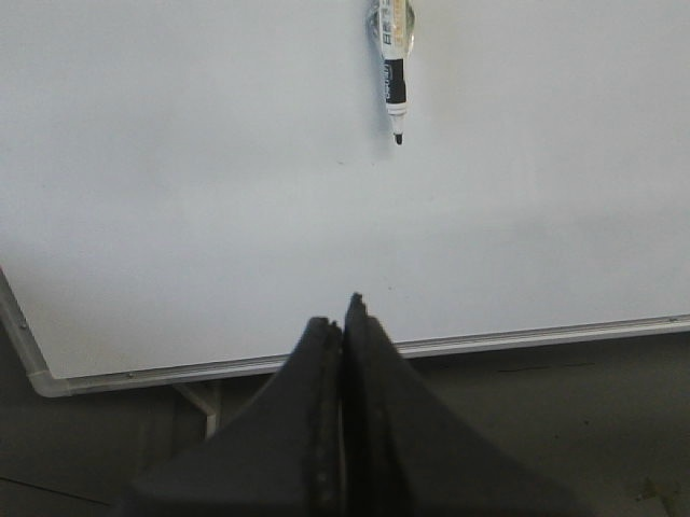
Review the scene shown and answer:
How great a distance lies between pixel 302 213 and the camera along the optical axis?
0.418 m

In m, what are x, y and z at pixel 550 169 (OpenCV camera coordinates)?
(0.156, -0.050, 0.406)

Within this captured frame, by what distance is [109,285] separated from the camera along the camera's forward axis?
0.441 metres

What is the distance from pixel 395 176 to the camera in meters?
0.405

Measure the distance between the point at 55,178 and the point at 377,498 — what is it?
0.401 metres

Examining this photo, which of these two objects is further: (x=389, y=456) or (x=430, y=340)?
(x=430, y=340)

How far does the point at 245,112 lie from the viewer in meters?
0.378

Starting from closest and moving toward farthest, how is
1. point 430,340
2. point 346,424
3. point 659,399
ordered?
point 346,424, point 430,340, point 659,399

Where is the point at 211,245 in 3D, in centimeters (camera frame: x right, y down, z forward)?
(-10.8, 0.8, 42.7)

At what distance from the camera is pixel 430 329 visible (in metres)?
0.480

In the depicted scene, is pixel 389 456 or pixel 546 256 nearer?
pixel 389 456

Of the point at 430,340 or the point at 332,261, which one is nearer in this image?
the point at 332,261

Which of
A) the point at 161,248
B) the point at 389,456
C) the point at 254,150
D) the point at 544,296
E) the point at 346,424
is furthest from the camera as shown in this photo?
the point at 544,296

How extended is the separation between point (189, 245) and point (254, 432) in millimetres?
373

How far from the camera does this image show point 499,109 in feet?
1.254

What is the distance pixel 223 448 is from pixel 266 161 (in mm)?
341

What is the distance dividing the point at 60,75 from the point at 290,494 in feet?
1.258

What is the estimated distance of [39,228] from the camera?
41.4cm

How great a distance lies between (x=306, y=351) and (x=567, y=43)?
0.339 metres

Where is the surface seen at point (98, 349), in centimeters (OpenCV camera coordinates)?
(-22.0, 10.2, 47.4)

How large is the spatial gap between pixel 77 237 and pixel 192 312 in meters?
0.110

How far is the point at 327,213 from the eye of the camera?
0.419 metres

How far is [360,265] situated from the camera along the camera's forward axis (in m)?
0.443
